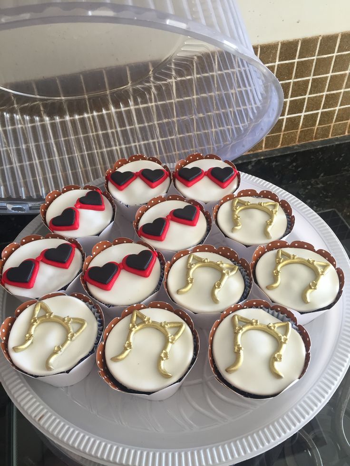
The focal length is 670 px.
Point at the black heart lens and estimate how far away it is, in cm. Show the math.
Position in the image: (103, 272)
Opposite edges: (89, 276), (118, 269)
Apparent span = sqrt((118 - 89)^2 + (276 - 269)^2) = 30 px
Physical span ≈ 2.3 cm
Distance = focal length * physical span / apparent span = 670 * 2.3 / 30 = 51.4 cm
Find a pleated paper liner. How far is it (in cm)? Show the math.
Position in the image: (140, 394)
Opposite edges: (110, 386), (186, 312)
Apparent span = sqrt((186 - 110)^2 + (386 - 312)^2) = 106 px
Physical span ≈ 7.5 cm
Distance = focal length * physical span / apparent span = 670 * 7.5 / 106 = 47.4 cm
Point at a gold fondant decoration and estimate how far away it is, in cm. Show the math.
Position in the image: (158, 327)
Opposite edges: (127, 336), (178, 338)
Apparent span = sqrt((178 - 127)^2 + (338 - 336)^2) = 51 px
Physical span ≈ 3.7 cm
Distance = focal length * physical span / apparent span = 670 * 3.7 / 51 = 48.6 cm
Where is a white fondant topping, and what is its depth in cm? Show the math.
Position in the image: (257, 356)
Opposite edges: (214, 335), (299, 375)
Apparent span = sqrt((299 - 214)^2 + (375 - 335)^2) = 94 px
Physical span ≈ 6.6 cm
Distance = focal length * physical span / apparent span = 670 * 6.6 / 94 = 47.0 cm
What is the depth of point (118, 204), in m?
0.583
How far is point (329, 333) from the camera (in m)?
0.508
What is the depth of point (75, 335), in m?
0.479
